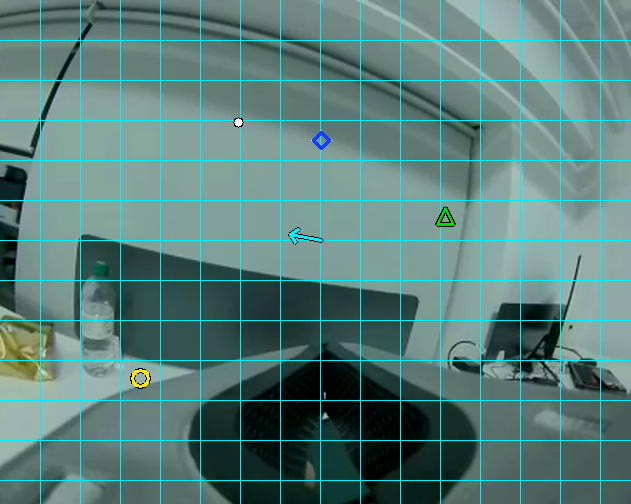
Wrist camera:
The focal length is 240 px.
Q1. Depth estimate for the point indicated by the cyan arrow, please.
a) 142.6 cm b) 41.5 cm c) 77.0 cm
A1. c) 77.0 cm

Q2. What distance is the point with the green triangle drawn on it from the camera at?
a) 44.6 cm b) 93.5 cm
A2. b) 93.5 cm

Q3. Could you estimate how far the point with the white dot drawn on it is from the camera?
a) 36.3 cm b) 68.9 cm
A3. b) 68.9 cm

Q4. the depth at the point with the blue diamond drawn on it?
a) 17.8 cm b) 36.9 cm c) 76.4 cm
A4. c) 76.4 cm

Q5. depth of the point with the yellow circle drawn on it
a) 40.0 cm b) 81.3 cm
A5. a) 40.0 cm

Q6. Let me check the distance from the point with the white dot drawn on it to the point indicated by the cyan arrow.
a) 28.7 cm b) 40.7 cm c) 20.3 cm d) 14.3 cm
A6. b) 40.7 cm

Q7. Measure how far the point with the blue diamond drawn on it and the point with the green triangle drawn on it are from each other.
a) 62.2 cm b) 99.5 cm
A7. a) 62.2 cm

